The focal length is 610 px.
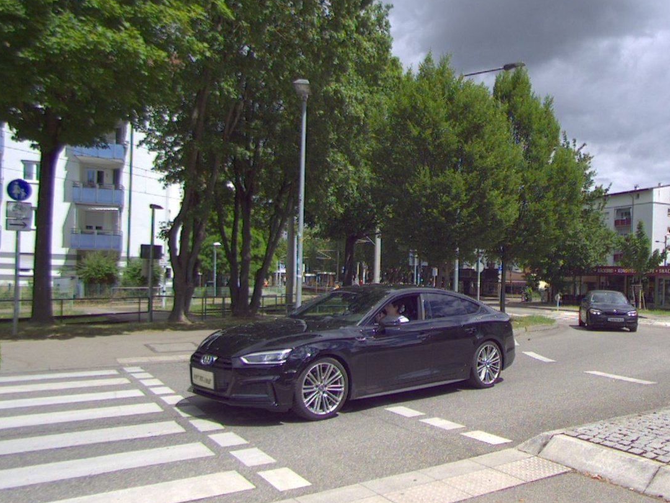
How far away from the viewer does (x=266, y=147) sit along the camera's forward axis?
68.3 feet

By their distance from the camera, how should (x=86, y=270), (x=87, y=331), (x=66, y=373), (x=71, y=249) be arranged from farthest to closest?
(x=71, y=249)
(x=86, y=270)
(x=87, y=331)
(x=66, y=373)

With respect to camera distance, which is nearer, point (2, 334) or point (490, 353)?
point (490, 353)

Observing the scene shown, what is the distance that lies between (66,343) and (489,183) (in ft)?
33.2

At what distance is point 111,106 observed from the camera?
15.3m

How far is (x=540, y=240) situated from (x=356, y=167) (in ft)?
25.1

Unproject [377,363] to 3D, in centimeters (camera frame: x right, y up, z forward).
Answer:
(51, -124, 698)

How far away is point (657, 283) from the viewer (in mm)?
49480

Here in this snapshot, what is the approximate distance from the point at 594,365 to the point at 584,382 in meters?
2.01

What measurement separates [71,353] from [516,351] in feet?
24.0

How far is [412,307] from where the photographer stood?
818 centimetres

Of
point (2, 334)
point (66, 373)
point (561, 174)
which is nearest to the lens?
point (66, 373)

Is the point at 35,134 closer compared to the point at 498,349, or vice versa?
the point at 498,349

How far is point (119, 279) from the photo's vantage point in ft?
127

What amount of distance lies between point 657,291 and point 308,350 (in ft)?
168

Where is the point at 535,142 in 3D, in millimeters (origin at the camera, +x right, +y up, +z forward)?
(6864, 3585, 20225)

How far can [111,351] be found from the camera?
10982 mm

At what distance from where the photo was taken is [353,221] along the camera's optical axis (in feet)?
101

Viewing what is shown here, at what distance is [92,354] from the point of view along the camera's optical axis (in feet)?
35.3

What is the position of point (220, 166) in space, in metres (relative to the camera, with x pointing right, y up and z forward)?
(-3.52, 2.59, 20.18)

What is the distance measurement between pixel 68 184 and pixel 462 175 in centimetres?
3174

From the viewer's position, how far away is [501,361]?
8.57m

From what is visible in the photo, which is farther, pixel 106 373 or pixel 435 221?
pixel 435 221
